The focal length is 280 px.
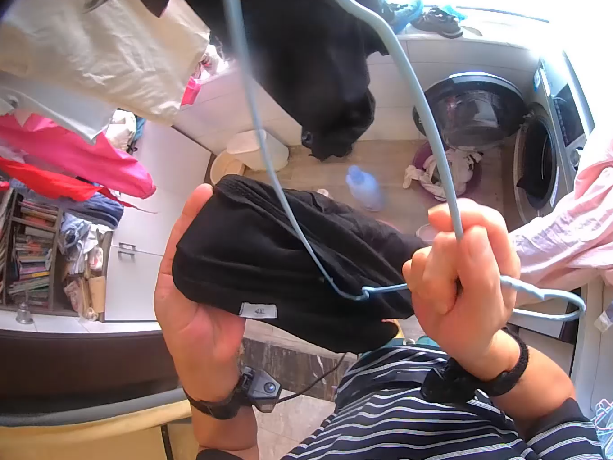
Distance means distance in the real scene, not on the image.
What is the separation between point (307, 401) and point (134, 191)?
1.246m

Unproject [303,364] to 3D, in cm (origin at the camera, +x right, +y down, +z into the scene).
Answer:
(-3.5, 68.0, 129.3)

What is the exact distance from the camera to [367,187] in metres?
1.101

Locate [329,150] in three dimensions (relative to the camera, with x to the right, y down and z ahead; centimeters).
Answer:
(4.2, -15.8, 53.2)

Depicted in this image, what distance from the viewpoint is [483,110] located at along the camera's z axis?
0.735m

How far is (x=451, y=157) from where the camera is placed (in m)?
1.125

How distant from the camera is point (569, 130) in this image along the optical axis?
16.61 inches

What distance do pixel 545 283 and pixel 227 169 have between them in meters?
1.806

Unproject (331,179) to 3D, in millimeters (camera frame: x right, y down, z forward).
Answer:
(138, -287, 1549)

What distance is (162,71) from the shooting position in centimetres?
45.3

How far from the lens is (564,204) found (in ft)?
1.375

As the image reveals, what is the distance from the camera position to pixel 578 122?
1.239 feet

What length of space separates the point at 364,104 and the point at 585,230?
1.719 feet

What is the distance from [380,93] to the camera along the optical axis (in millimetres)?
1258

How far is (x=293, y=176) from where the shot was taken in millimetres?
1585
